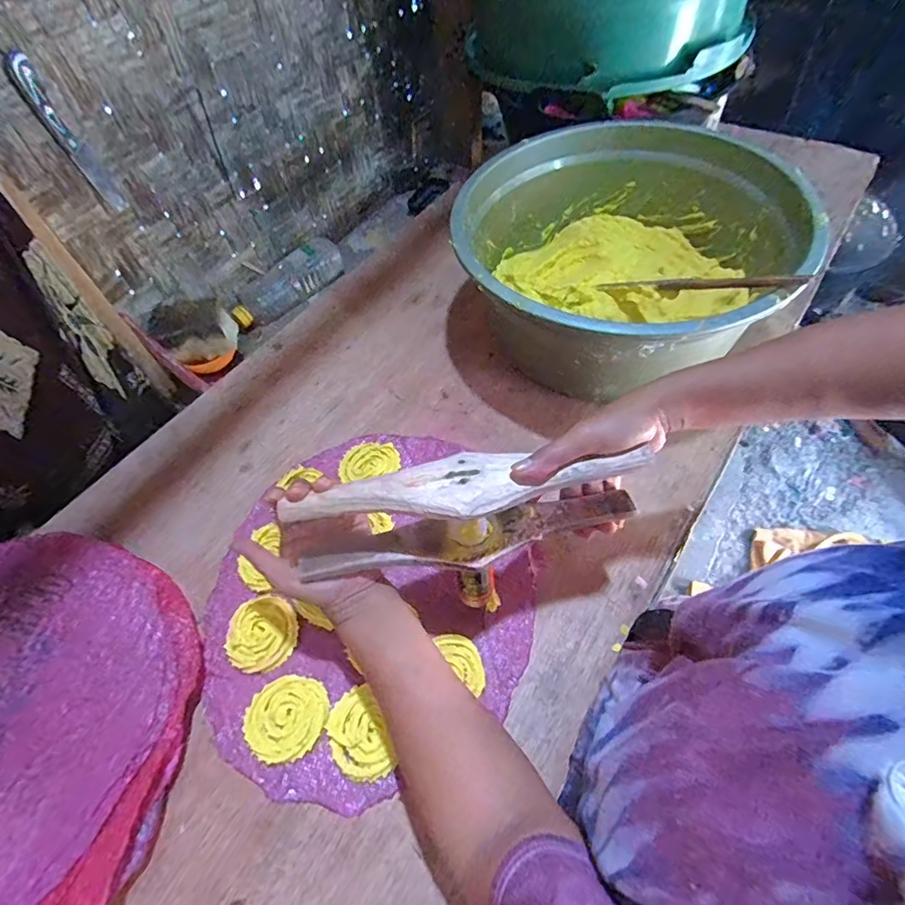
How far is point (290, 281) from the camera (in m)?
0.89
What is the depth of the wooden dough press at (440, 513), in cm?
41.2
